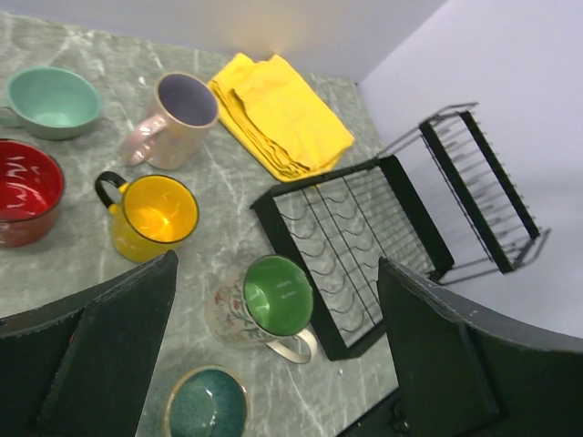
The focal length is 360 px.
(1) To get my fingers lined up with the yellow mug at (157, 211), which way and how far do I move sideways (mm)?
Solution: 176mm to the left
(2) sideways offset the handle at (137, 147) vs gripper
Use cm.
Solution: 18.4cm to the left
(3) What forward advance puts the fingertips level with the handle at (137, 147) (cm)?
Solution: Roughly 26.0cm
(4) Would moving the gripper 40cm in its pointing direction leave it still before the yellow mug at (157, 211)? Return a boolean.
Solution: False
